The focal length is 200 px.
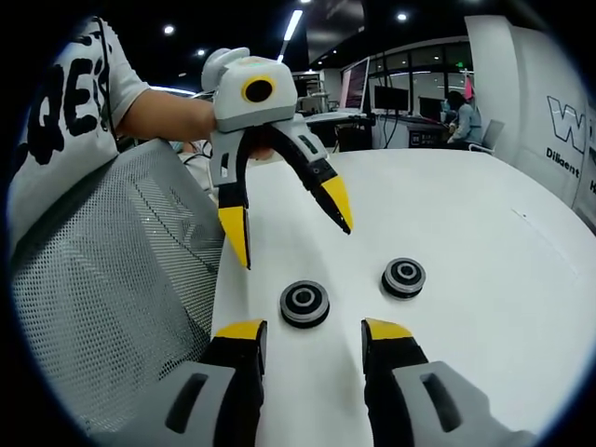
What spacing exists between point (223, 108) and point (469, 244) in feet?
1.07

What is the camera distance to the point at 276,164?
21.57 inches

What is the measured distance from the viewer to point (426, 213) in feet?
0.90

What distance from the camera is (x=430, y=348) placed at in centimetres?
11.7

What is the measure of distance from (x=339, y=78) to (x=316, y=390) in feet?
16.54

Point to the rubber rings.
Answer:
(287, 303)

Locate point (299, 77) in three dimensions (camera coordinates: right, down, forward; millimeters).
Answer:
(-172, -3456, 3540)

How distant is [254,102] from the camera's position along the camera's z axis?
138mm

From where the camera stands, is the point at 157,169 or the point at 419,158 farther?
the point at 419,158

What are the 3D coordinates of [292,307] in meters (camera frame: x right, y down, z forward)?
(-0.012, 0.065, 0.154)

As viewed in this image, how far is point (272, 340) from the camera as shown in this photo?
146mm

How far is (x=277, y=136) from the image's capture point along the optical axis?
0.17 meters

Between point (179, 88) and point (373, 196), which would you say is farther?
point (179, 88)

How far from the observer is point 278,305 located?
0.18 metres

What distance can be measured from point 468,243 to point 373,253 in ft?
0.48

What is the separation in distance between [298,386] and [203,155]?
3.162 ft

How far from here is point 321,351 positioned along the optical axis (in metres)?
0.14

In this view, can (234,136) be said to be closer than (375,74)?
Yes
